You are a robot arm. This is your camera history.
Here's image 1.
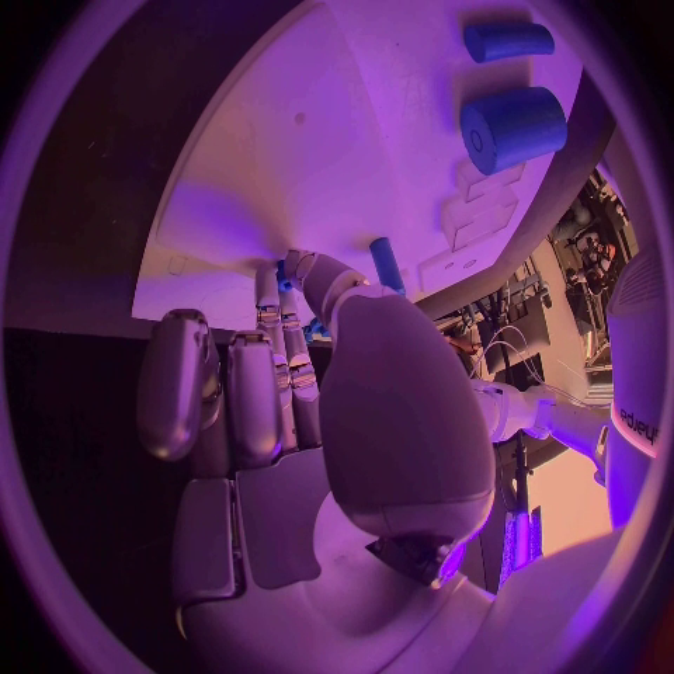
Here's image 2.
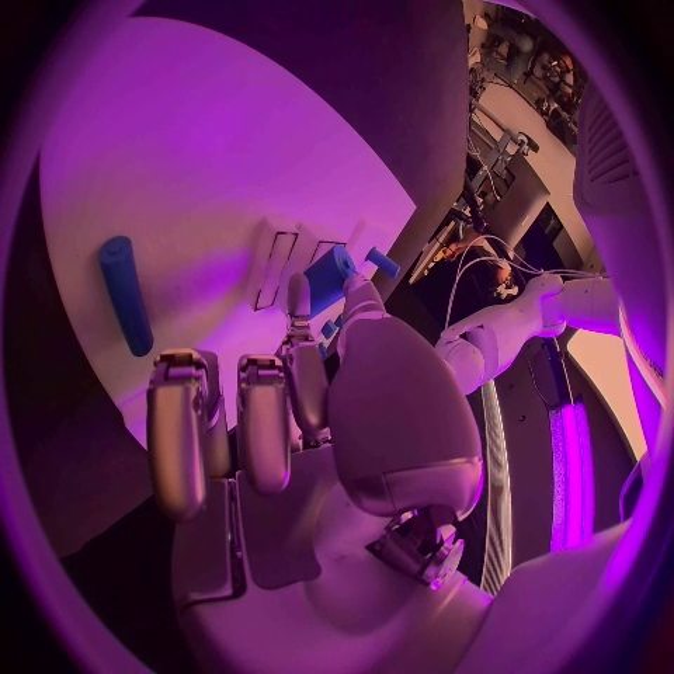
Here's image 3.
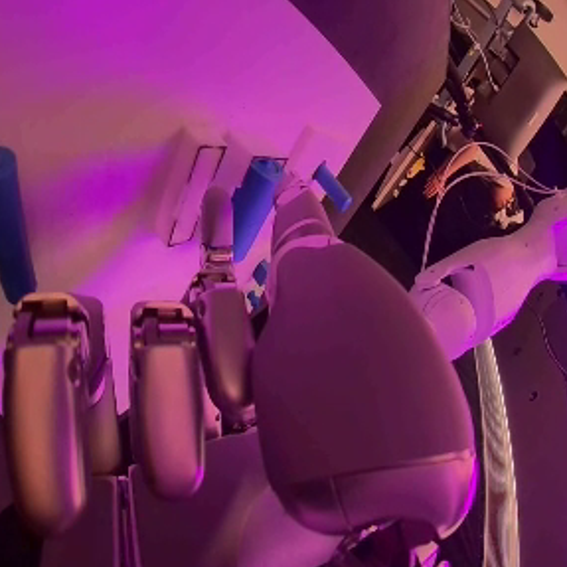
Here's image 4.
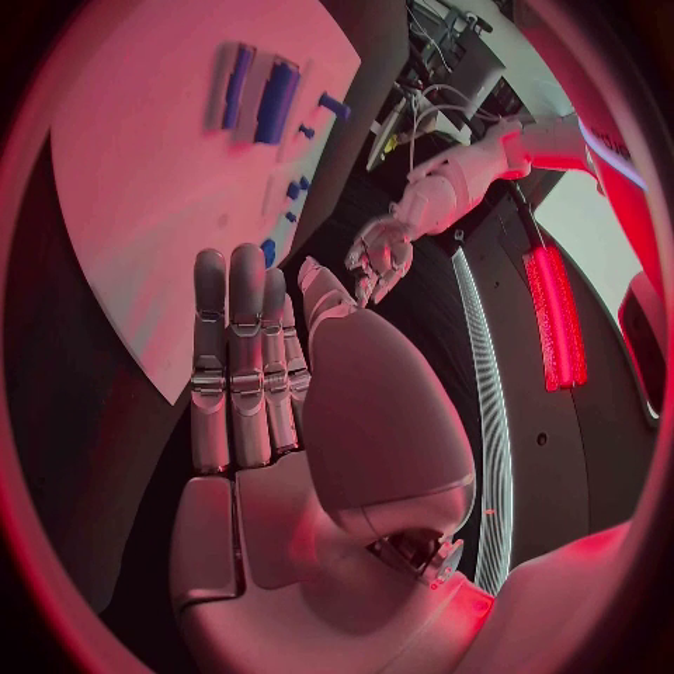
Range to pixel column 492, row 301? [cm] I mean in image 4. approx. 182.4 centimeters
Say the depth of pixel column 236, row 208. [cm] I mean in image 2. approx. 8.1 centimeters
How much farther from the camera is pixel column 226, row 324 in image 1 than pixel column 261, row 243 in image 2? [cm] 10.1 centimeters
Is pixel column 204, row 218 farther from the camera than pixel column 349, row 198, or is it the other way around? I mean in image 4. pixel column 349, row 198
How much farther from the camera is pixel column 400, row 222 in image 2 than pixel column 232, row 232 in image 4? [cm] 7.3 centimeters
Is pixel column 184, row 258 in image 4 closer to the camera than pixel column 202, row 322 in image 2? nope
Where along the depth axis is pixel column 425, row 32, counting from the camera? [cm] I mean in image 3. approx. 24.2 centimeters
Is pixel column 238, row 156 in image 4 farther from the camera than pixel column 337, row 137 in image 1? yep
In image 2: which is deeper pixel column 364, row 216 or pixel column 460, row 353 pixel column 460, row 353
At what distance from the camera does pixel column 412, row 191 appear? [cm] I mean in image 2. approx. 22.2 centimeters
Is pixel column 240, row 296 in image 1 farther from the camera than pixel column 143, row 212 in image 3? yep
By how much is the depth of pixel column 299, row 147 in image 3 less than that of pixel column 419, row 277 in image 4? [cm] 174.4 centimeters
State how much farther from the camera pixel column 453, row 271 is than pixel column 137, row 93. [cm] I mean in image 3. approx. 24.9 centimeters
